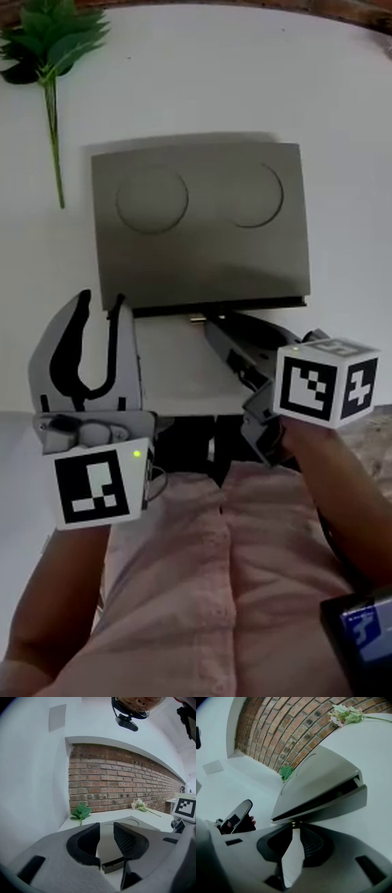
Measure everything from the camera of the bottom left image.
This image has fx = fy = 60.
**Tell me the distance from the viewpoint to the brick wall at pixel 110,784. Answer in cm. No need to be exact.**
54 cm, roughly.

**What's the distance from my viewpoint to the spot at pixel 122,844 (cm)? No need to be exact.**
Around 7 cm.

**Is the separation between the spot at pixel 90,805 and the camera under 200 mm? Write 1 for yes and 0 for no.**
0

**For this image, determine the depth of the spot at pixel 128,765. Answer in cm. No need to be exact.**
Its depth is about 56 cm.

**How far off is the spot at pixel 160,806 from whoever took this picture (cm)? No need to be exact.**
It's roughly 67 cm from the lens.

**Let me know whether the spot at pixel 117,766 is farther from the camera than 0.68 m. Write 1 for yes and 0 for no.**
0

